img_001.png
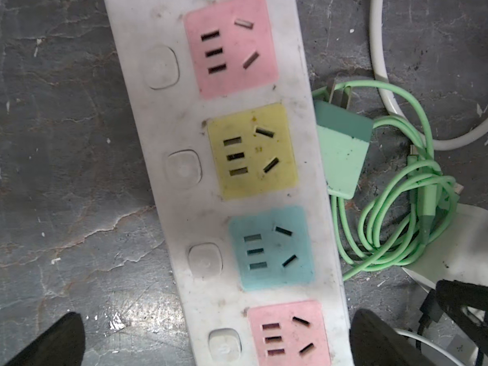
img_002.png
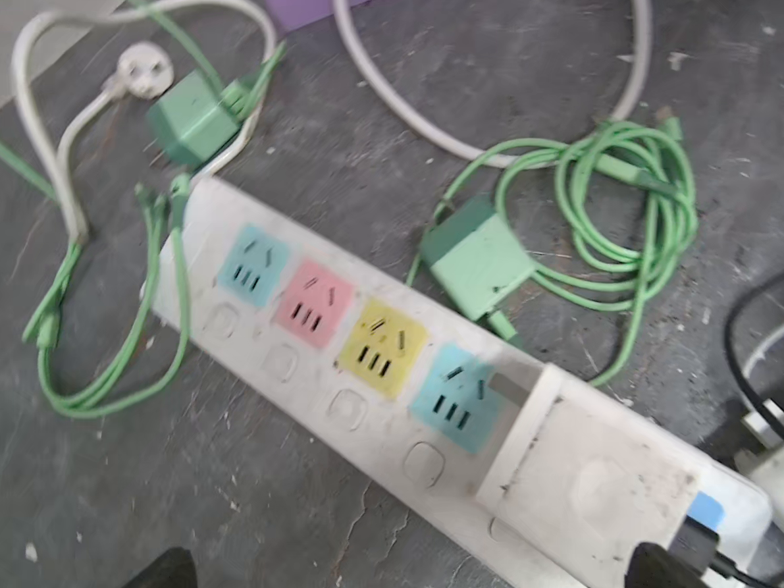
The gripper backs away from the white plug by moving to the right.
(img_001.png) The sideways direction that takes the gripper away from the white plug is left.
